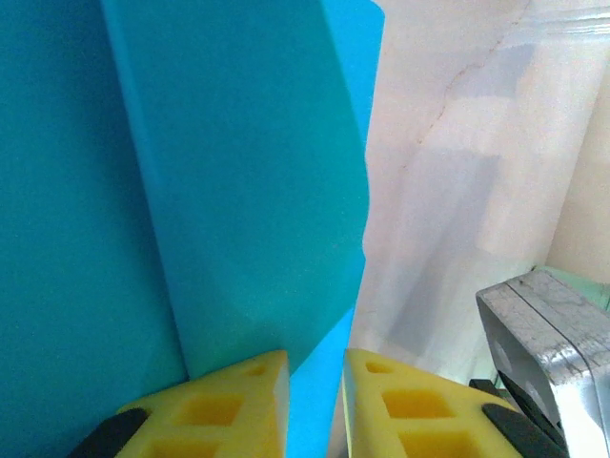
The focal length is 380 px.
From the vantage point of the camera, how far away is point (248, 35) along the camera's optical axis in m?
0.065

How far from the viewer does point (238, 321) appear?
0.080 meters

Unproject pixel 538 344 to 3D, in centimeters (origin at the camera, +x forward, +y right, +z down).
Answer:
(9.4, 5.9, 2.9)

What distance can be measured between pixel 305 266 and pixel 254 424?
0.132 feet

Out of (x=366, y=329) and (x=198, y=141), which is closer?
(x=198, y=141)

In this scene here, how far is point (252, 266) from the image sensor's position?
79 mm

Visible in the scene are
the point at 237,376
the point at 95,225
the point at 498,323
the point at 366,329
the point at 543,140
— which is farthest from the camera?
the point at 543,140

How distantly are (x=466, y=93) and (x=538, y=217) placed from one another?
0.310 meters

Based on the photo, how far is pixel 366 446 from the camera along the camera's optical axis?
0.201 ft

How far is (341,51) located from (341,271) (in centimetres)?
5.6

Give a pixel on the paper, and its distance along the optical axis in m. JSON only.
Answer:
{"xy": [238, 191], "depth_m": 0.072}

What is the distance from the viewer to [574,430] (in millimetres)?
91

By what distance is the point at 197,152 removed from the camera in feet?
0.206

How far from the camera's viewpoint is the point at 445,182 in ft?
0.527

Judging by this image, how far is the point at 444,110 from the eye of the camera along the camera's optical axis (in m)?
0.141

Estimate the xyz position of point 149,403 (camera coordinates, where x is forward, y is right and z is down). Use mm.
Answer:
(66, -28, 31)

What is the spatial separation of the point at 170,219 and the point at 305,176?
0.033m

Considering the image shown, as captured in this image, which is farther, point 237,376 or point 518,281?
point 518,281
